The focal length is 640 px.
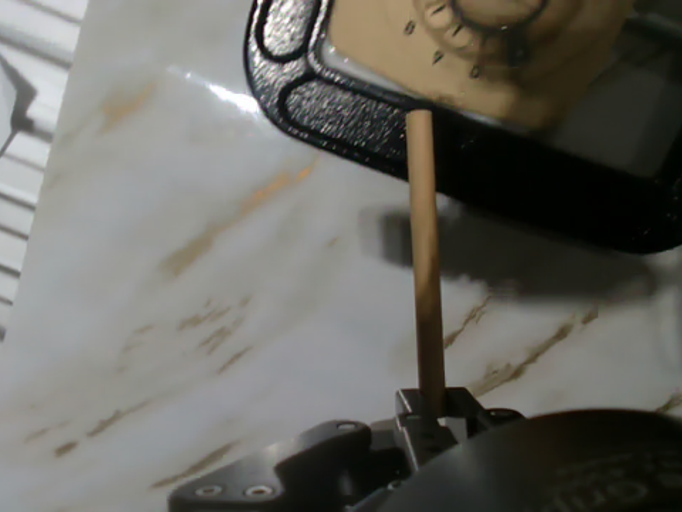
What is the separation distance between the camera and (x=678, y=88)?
384mm

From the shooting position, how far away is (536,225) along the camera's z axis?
0.404 metres

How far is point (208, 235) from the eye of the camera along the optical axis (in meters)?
0.410

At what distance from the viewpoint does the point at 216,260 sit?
0.414 meters

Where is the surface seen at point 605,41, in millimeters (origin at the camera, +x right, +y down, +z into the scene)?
(128, -103, 315)

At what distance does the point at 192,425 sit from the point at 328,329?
0.393ft

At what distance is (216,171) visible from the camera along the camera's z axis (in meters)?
0.399

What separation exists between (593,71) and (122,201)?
0.923 ft

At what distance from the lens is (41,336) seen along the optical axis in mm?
429

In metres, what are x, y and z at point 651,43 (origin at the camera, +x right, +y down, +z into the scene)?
(0.178, -0.122, 0.375)

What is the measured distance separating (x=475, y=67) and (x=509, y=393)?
22.2cm

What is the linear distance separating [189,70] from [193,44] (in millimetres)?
15

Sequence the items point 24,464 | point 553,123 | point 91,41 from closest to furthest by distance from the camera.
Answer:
point 553,123, point 91,41, point 24,464

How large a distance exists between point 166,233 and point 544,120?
0.237 m

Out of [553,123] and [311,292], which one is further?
[311,292]

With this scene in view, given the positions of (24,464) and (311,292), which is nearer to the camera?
(311,292)

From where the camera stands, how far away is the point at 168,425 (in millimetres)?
446

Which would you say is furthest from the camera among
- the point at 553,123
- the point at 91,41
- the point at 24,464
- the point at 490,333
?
the point at 24,464

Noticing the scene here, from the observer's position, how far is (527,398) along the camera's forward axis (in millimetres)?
438

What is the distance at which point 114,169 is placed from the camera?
1.308ft

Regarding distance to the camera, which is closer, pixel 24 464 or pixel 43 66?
pixel 43 66

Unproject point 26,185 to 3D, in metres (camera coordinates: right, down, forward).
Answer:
(-0.199, -0.045, 0.404)

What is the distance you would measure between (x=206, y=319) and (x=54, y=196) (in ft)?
0.405
